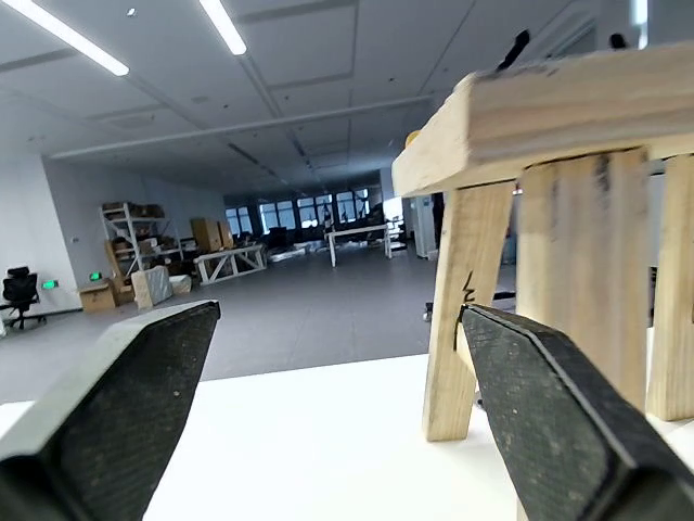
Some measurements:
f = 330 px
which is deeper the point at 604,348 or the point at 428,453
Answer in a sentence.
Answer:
Comparing the point at 604,348 with the point at 428,453, the object at greater depth is the point at 428,453.
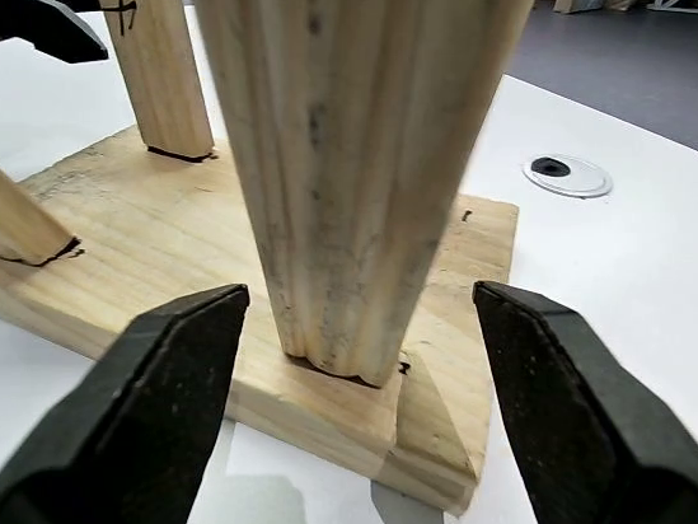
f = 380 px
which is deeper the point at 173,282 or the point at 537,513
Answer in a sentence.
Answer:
Comparing the point at 173,282 with the point at 537,513, the object at greater depth is the point at 173,282.
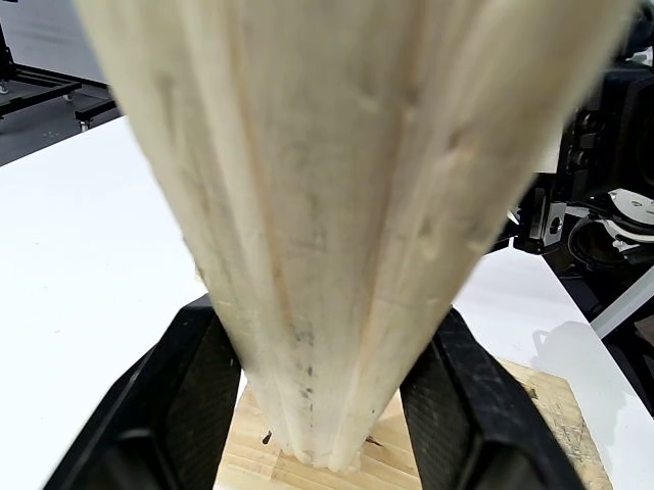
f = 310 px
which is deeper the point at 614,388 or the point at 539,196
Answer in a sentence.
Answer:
Comparing the point at 614,388 with the point at 539,196, the object at greater depth is the point at 614,388.
